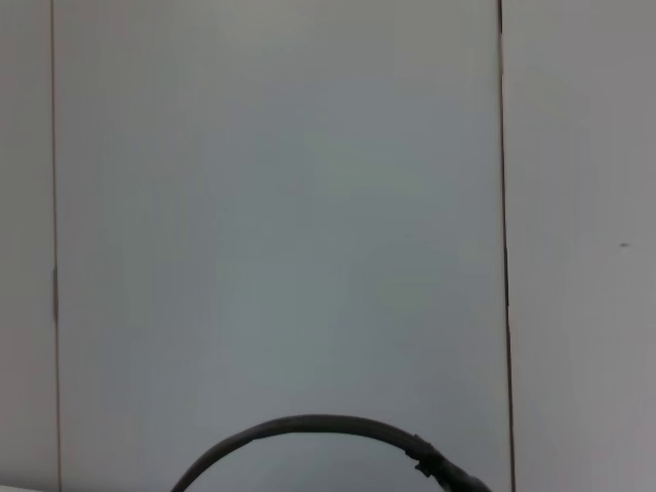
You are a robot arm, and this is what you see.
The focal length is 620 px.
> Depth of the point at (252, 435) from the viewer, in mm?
515 mm
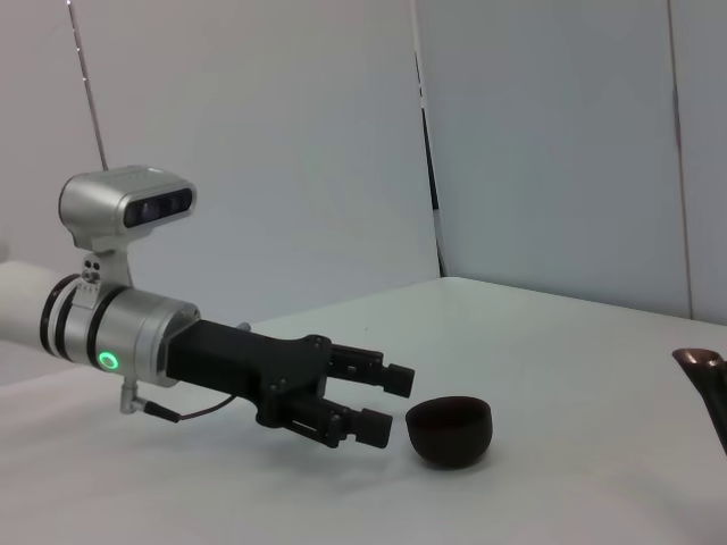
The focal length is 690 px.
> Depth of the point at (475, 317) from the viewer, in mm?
758 mm
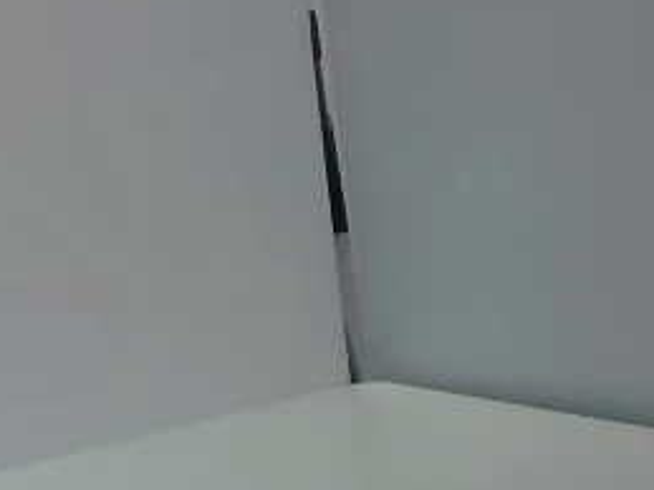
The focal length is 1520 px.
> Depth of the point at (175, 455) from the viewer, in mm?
868 mm
